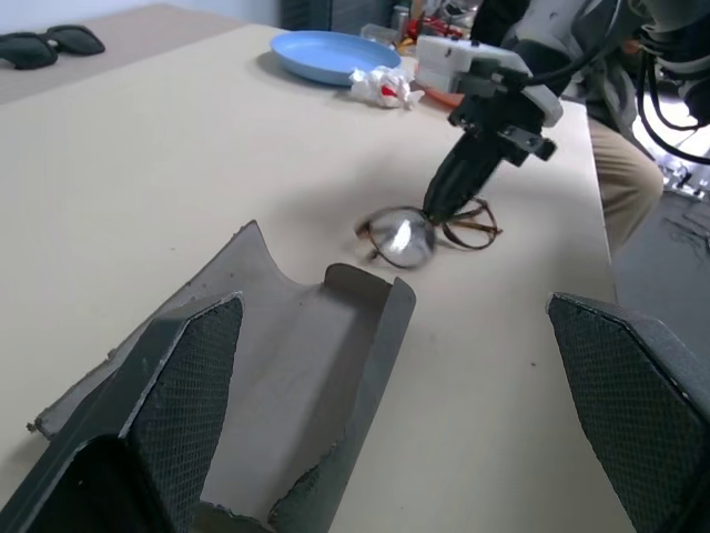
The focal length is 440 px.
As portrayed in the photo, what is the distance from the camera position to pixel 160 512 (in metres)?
0.063

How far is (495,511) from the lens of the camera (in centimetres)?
18.7

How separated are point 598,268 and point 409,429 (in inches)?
8.74

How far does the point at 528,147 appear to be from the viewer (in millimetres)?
289

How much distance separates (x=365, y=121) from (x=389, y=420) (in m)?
0.380

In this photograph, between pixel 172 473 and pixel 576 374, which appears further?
pixel 576 374

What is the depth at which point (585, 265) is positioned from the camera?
1.116 feet

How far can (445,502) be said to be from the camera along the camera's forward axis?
0.187m

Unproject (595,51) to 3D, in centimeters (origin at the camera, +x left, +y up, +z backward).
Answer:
(-15.5, 14.1, -28.0)

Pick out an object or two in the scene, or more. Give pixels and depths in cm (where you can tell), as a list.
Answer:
- glasses (426, 231)
- open case (279, 388): 22.1 cm

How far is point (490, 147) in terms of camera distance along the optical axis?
0.304 metres

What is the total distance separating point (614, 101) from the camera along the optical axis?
46.19 inches

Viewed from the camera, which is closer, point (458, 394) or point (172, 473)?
point (172, 473)

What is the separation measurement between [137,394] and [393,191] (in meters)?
0.343

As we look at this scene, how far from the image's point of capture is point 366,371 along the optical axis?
19.5 cm

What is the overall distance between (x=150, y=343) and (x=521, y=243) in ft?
1.078

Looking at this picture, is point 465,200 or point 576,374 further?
point 465,200

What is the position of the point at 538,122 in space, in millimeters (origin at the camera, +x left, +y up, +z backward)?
(-123, 98, -291)
